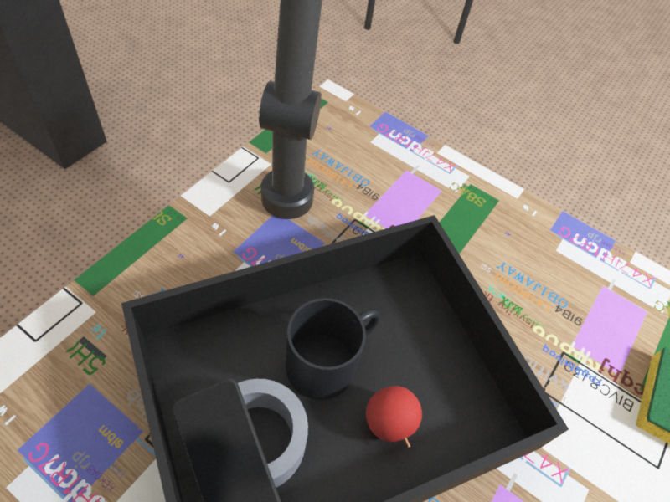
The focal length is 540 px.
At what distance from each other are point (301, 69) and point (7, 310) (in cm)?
120.6

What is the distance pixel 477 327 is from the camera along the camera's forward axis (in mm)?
674

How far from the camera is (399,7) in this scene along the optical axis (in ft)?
7.88

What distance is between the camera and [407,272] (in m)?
0.75

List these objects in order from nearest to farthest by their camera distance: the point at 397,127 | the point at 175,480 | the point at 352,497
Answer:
the point at 175,480 < the point at 352,497 < the point at 397,127

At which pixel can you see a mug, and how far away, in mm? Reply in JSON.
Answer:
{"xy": [326, 345], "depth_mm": 672}

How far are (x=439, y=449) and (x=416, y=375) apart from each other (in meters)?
0.09

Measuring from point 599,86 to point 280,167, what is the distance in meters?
1.97

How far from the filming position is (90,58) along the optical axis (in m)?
2.01

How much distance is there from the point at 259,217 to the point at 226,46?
1.57 meters

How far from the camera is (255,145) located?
861mm

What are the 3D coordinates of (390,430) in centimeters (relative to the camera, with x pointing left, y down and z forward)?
(-5.9, 19.0, 57.5)

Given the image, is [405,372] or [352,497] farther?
[405,372]

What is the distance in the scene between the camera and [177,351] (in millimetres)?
652

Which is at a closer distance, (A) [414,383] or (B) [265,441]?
(B) [265,441]

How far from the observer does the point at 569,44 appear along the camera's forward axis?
2364 millimetres

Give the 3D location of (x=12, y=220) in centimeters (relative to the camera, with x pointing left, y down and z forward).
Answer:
(93.3, -8.9, 157.8)

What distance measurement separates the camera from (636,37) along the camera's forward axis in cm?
244.9
